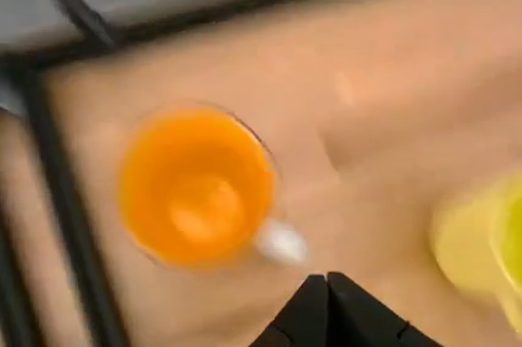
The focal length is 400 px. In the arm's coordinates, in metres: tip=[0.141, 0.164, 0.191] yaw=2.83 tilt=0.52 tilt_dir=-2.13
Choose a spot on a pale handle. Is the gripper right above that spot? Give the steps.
Pale handle: at (281, 245)
Where the gripper would land: (254, 284)
Error right in the picture ≈ 0.008 m
Error up in the picture ≈ 0.024 m
Picture right, in the arm's axes = (cos(yaw), sin(yaw)) = (cos(2.83), sin(2.83)) = (-0.952, 0.307)
Picture up, in the arm's axes = (-sin(yaw), cos(yaw)) = (-0.307, -0.952)
Move = error right × picture right + error up × picture up = 0.008 × (-0.952, 0.307) + 0.024 × (-0.307, -0.952) = (-0.015, -0.020) m
New position = tip + move = (0.141, 0.164) + (-0.015, -0.020) = (0.126, 0.144) m
Distance to move = √((-0.015)² + (-0.020)²) = 0.025 m
Lined up (within 0.02 m)? 0.025 ≥ 0.02, so no
